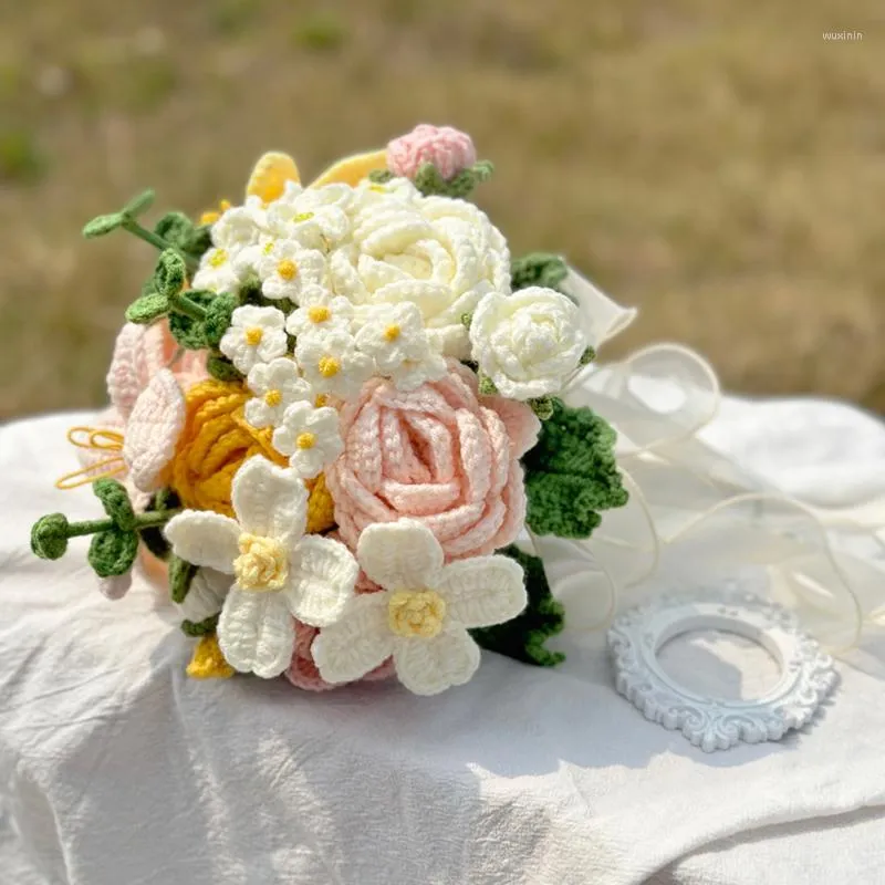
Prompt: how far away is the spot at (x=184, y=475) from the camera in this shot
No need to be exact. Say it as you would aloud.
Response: seventy-five centimetres

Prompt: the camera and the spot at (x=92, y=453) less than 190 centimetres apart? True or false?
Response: true

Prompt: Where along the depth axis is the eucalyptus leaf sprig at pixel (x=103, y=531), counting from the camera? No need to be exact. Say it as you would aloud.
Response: seventy-five centimetres

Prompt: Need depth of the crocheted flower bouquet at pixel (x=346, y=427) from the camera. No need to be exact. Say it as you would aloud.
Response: seventy-two centimetres

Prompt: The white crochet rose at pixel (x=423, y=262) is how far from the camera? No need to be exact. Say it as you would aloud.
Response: seventy-five centimetres

